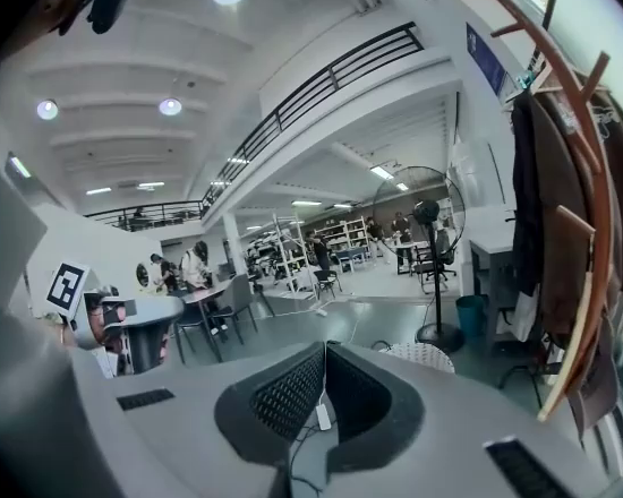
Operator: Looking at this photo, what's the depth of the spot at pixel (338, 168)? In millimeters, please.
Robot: That's 3805 mm.
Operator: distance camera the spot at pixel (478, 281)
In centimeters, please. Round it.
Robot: That's 113 cm.
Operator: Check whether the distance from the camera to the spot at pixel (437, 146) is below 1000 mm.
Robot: No
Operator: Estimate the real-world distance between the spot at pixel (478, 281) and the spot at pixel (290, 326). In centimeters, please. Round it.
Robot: Roughly 220 cm in a straight line.
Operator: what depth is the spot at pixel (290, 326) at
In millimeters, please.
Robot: Around 2154 mm.
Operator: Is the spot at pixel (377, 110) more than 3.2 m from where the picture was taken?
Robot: No
